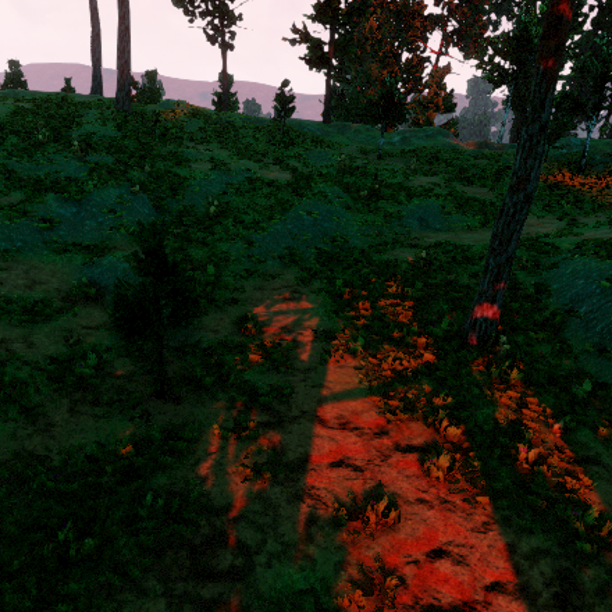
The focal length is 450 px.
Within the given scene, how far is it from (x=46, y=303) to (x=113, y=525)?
23.7 ft

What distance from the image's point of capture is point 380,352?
11.3m

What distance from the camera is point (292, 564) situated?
615 centimetres

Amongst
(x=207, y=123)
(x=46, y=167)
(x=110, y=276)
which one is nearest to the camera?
(x=110, y=276)

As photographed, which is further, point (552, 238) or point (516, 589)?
point (552, 238)

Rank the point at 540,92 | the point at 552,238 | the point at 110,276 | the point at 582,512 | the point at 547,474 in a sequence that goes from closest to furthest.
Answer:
the point at 582,512, the point at 547,474, the point at 540,92, the point at 110,276, the point at 552,238

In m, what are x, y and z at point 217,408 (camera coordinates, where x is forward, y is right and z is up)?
(8.88, -1.79, -2.07)

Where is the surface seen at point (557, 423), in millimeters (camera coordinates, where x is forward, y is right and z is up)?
(8925, 4980, -2342)

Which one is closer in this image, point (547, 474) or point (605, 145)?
point (547, 474)

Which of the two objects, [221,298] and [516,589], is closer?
[516,589]

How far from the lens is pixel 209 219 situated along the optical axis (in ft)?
60.0

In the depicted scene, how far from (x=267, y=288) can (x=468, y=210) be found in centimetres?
1177

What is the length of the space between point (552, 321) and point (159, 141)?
2134 centimetres

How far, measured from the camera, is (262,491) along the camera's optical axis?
720 centimetres

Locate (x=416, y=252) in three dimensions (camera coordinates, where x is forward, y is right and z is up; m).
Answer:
(16.86, 4.13, 2.00)

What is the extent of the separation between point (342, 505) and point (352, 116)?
5366cm

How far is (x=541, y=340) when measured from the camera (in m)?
11.7

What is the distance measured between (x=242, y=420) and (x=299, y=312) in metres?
5.17

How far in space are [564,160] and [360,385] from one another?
30038mm

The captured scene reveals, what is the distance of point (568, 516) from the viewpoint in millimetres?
7145

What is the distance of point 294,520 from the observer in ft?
22.3

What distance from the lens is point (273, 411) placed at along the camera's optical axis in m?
9.00

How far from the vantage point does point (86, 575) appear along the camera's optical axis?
18.2 ft
